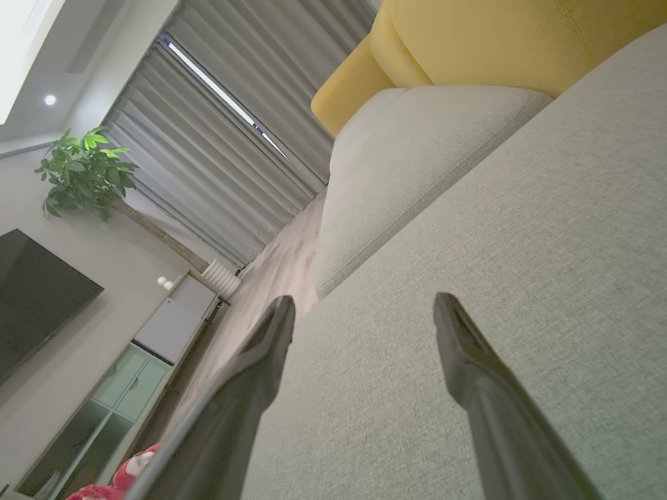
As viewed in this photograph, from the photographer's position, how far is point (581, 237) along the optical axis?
0.207 metres

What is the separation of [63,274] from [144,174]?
1.673 metres

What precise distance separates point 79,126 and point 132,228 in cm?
121.2

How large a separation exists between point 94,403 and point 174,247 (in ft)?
5.972

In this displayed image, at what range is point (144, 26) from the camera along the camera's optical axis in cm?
329.8

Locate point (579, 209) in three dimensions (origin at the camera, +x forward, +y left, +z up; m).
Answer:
(0.225, -0.170, 0.029)

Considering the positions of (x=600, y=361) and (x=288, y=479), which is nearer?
(x=600, y=361)

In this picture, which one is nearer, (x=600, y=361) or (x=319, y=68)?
(x=600, y=361)

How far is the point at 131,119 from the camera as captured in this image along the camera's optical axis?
3730 millimetres

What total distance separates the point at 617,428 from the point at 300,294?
1.807 meters

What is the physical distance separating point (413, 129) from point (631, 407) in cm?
79.3

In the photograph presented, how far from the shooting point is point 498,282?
0.233 meters

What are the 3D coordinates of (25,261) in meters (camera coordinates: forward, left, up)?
(2.473, 2.146, -0.082)

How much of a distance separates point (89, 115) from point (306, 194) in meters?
2.270

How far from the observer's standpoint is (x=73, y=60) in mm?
3181

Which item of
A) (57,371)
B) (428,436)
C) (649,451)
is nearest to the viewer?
(649,451)

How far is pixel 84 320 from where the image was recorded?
2573mm

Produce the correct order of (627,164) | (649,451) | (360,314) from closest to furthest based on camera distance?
(649,451) < (627,164) < (360,314)

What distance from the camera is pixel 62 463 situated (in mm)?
1798

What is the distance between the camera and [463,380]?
76mm

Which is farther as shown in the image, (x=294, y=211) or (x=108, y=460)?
(x=294, y=211)

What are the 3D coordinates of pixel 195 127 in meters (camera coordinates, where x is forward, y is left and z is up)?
(3.723, 1.412, 1.255)

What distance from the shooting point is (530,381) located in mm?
169
